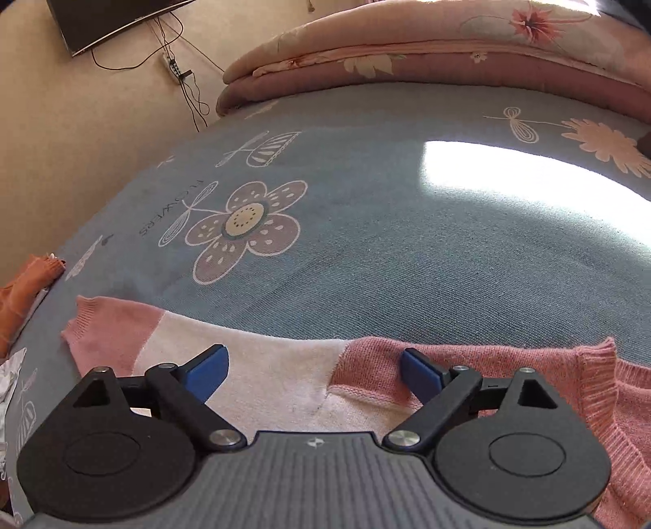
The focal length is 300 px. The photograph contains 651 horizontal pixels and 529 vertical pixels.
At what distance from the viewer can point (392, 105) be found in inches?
17.00

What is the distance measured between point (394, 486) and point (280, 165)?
16.01 inches

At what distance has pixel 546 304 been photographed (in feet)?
0.476

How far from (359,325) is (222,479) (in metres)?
0.148

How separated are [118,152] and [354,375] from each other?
4.951ft

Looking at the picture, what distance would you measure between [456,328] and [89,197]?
5.015ft

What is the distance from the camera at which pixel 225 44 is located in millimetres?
1240

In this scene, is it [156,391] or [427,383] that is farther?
[427,383]

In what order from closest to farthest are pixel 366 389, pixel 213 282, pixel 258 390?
pixel 366 389 → pixel 258 390 → pixel 213 282

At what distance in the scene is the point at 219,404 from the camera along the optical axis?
0.550 feet

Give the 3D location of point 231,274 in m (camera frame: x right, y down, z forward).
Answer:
(-0.078, -0.006, 0.269)

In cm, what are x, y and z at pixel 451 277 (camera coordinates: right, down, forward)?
(8.7, -0.3, 18.5)

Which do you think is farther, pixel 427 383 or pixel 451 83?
pixel 451 83

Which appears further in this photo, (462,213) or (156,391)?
(462,213)

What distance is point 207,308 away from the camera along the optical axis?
24.9cm

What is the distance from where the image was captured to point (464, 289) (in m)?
0.175

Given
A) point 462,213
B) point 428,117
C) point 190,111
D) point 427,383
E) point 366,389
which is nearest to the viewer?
point 427,383

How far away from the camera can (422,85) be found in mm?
476

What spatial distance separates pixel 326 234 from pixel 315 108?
41.6 cm

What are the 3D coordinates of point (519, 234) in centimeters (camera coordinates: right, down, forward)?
(14.7, -3.4, 18.4)

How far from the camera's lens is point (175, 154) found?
2.480ft

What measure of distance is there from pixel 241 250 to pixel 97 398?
0.229 metres

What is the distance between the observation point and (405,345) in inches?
5.84
